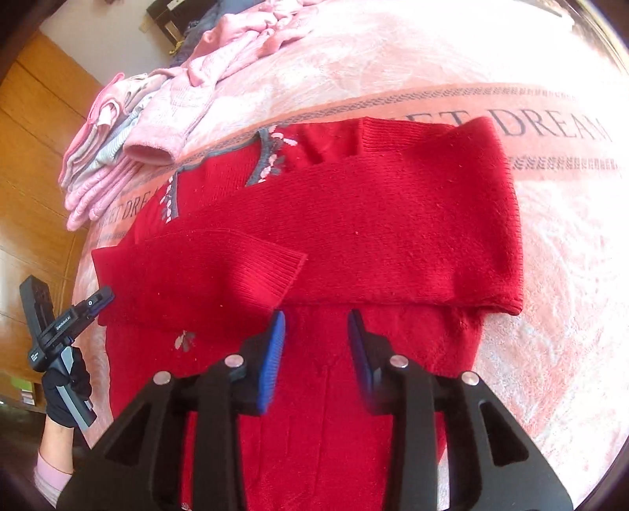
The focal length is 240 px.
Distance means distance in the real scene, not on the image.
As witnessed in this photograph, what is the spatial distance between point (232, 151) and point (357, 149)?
0.16 metres

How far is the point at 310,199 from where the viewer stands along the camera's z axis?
177 millimetres

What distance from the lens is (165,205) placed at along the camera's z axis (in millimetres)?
280

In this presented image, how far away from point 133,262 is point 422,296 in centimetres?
31.4

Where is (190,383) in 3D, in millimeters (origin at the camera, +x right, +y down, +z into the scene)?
(-45, 45, 69)

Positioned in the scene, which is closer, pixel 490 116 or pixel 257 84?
pixel 490 116

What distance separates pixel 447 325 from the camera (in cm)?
12.2

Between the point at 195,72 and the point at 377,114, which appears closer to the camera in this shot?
the point at 377,114

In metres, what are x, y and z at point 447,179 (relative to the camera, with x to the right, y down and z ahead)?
(0.088, -0.052, 0.139)

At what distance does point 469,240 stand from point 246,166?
0.22 meters

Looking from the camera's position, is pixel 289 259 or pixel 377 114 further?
pixel 377 114

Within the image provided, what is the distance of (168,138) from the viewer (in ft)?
0.95

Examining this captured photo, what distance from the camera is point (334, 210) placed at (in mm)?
167

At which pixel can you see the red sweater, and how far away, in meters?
(354,220), 0.161 meters

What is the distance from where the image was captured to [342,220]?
16.4 cm

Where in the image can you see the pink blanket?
[550, 275]

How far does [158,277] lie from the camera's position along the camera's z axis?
0.21 meters

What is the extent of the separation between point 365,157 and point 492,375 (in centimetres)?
17.5

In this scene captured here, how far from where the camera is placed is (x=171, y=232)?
23.0 centimetres
